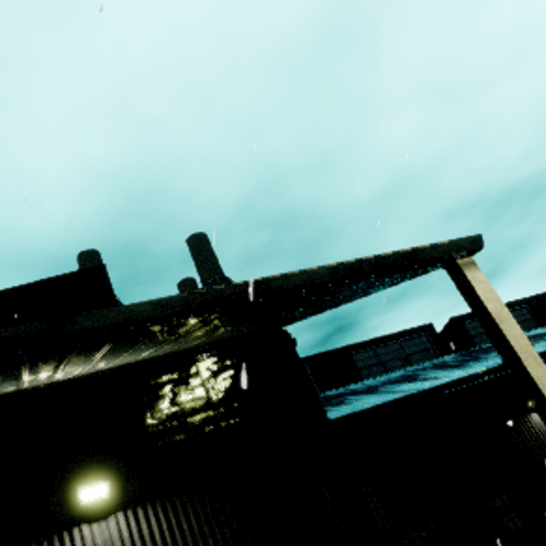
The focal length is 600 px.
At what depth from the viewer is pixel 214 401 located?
11882mm

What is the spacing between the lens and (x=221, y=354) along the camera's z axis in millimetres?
12548

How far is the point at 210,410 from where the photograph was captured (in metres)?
11.7

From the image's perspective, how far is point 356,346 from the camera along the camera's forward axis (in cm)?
2457

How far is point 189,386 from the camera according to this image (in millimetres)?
11941

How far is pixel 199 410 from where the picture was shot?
1169 cm

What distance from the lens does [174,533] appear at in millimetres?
10243

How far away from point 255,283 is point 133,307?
4.13 feet

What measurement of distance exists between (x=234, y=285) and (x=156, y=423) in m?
6.24

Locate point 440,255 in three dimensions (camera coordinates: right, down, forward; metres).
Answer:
(1.96, -0.18, 7.08)

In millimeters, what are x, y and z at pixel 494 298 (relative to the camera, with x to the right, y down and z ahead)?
(2606, 326, 7076)

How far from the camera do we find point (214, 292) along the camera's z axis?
5929mm

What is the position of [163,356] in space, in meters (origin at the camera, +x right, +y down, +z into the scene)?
(-2.11, 1.64, 11.42)

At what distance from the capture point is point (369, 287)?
7.83 m
